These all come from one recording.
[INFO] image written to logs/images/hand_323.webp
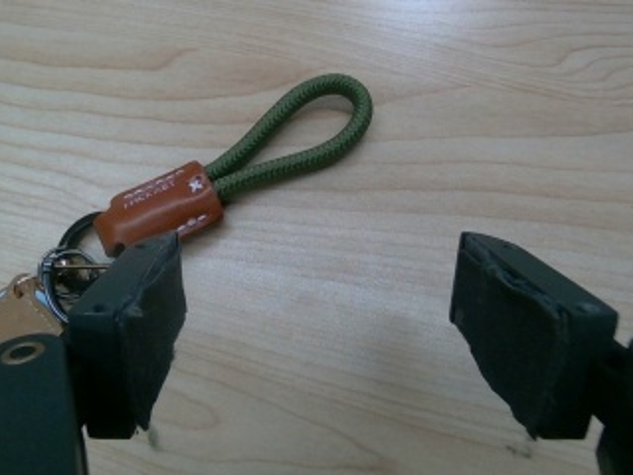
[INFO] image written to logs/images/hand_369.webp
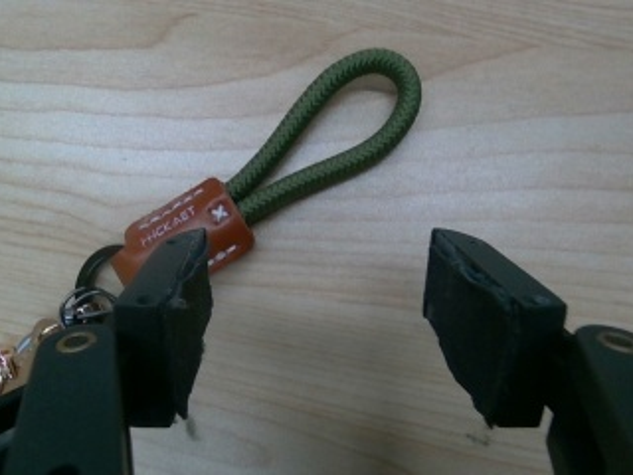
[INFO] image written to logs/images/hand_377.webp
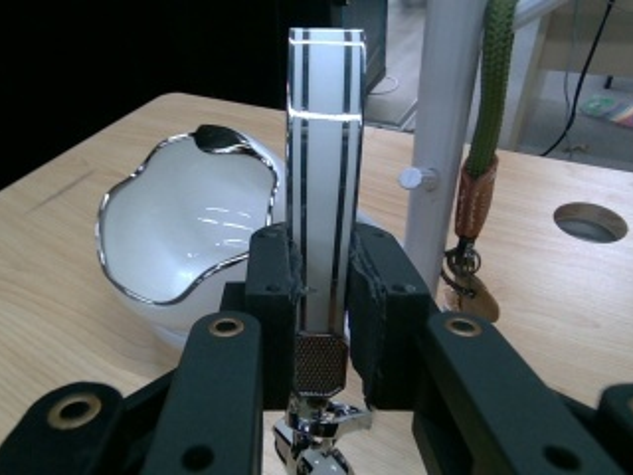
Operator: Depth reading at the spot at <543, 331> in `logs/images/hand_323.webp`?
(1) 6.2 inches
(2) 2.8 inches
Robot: 2
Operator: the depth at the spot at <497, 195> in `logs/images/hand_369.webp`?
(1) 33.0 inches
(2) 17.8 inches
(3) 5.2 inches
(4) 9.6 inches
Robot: 3
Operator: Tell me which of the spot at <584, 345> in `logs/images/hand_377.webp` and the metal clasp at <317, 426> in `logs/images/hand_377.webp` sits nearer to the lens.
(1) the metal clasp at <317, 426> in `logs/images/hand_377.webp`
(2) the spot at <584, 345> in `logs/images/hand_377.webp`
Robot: 1
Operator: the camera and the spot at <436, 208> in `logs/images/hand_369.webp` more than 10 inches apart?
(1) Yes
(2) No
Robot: 2
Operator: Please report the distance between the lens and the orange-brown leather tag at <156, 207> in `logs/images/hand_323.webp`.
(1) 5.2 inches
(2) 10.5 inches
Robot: 1
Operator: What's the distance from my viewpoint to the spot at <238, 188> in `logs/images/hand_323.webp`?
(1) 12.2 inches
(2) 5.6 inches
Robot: 2
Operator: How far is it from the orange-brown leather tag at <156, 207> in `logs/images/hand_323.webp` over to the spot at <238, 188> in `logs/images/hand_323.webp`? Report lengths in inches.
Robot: 1.1 inches
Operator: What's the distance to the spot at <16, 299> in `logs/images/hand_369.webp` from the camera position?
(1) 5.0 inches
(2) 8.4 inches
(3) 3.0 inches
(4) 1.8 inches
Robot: 1
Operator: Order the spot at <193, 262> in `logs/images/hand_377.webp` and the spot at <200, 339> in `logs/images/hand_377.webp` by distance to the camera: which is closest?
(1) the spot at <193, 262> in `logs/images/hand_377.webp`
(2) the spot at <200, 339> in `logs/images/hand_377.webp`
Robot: 2
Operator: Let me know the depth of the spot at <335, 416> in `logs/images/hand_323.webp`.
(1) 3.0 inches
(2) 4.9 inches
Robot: 2
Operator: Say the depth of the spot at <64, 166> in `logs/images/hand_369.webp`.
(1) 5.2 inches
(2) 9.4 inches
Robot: 1
